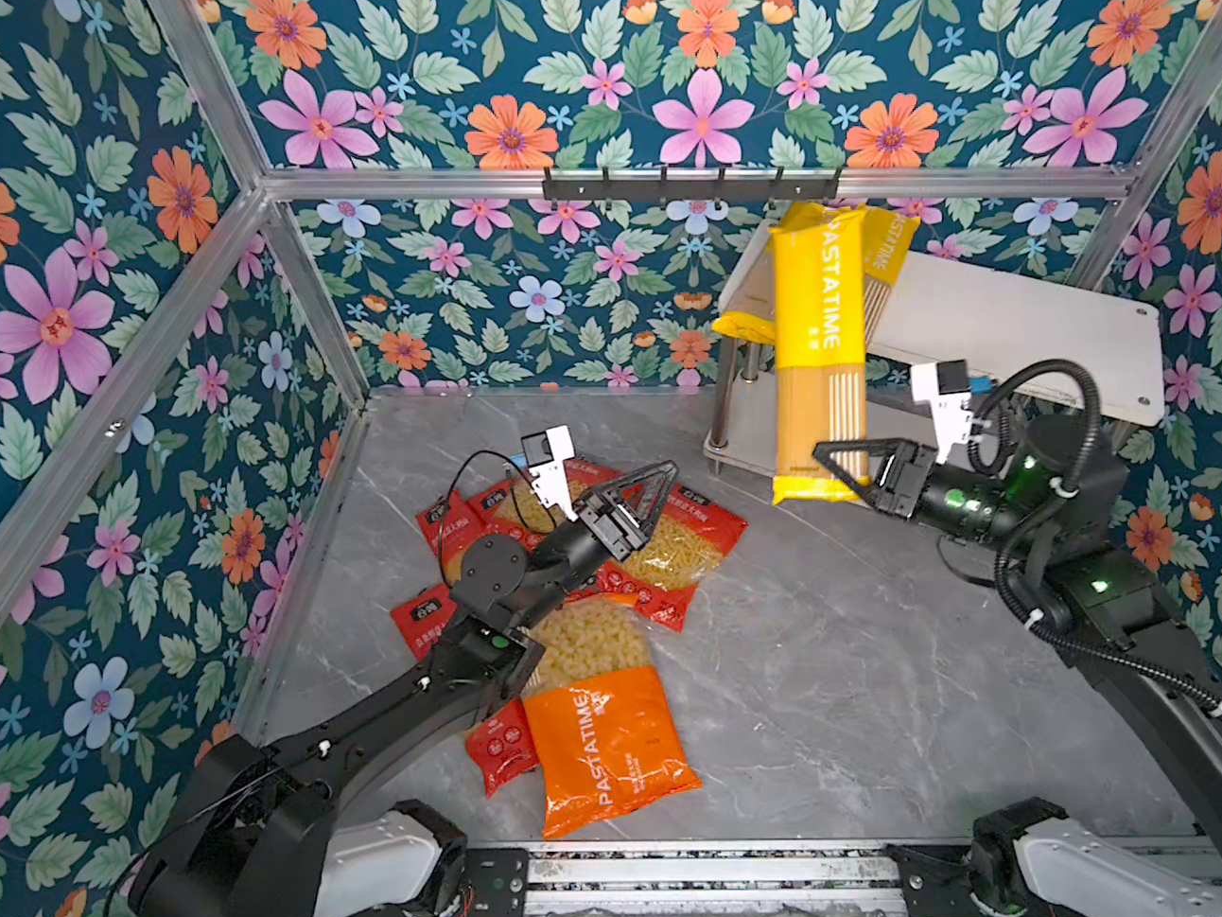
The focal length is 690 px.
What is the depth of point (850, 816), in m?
0.807
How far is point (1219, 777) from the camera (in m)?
0.427
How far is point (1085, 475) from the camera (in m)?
0.473
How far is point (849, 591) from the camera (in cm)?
100.8
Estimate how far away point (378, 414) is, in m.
1.233
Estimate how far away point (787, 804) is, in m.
0.817
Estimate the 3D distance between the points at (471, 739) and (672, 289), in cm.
71.3
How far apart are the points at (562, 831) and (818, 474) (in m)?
0.495
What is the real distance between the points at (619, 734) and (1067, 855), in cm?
45.8
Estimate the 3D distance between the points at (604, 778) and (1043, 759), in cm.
54.1
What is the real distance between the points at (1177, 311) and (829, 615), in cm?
60.0
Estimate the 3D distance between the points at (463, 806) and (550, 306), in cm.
73.0
